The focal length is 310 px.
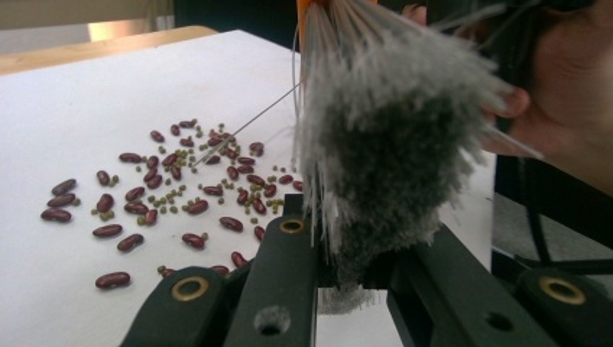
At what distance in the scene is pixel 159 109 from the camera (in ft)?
1.111

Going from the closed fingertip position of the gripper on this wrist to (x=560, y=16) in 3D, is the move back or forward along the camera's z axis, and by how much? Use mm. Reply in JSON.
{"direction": "forward", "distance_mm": 32}

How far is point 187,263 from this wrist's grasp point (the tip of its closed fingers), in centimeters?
13.8

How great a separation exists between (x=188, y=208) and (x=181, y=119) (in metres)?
0.136

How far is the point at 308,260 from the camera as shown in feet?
0.216

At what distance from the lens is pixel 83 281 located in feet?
0.591

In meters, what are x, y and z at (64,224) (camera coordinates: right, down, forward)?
(-0.161, 0.034, 0.206)

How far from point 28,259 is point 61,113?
0.174 metres

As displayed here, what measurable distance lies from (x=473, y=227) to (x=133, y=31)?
5.642ft

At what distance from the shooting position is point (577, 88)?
0.166 meters

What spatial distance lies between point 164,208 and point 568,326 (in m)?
0.232

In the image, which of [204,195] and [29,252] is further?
[204,195]

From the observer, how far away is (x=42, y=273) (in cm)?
17.9

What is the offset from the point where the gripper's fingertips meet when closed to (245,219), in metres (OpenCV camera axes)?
(-0.057, 0.033, 0.130)

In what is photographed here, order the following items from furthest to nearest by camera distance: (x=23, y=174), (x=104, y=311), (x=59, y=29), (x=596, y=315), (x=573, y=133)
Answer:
(x=59, y=29) > (x=23, y=174) > (x=573, y=133) > (x=104, y=311) > (x=596, y=315)

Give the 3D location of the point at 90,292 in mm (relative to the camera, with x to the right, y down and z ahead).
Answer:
(-122, 67, 176)

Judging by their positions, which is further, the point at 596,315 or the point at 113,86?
the point at 113,86

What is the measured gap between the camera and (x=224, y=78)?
0.431 m

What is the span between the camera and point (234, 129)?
337 mm

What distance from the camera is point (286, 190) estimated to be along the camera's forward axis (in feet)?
0.910

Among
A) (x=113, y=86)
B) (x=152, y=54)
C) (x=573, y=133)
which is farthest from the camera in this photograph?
(x=152, y=54)

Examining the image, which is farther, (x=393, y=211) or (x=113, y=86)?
(x=113, y=86)

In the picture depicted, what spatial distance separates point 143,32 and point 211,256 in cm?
169.4

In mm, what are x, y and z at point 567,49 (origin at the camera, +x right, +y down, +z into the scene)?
(126, -60, 150)

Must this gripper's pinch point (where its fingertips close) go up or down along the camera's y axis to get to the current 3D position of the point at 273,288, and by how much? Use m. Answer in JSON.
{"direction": "down", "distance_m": 0.019}

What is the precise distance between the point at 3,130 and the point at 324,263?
12.94 inches

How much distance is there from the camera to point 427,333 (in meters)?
0.063
